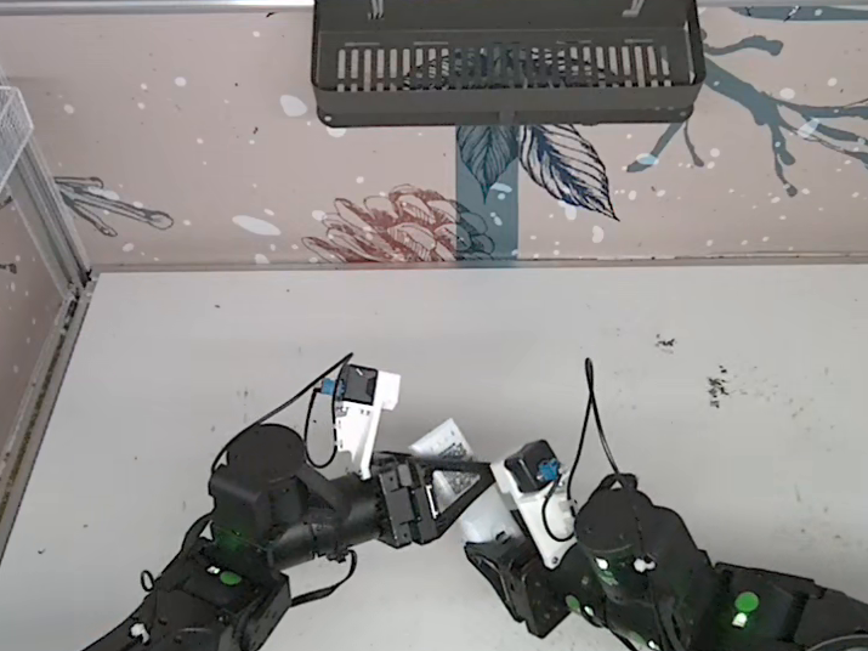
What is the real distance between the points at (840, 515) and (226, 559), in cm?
68.9
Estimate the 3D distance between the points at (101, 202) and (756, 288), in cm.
92.5
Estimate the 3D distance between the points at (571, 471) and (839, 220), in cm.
77.0
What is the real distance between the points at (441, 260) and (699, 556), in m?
0.771
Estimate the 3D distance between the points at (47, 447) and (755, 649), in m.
0.862
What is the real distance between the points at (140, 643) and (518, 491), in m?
0.288
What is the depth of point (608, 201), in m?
1.232
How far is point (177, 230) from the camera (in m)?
1.262
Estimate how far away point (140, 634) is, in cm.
56.0
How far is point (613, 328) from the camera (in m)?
1.174
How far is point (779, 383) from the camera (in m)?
1.112
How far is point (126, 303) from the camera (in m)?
1.236
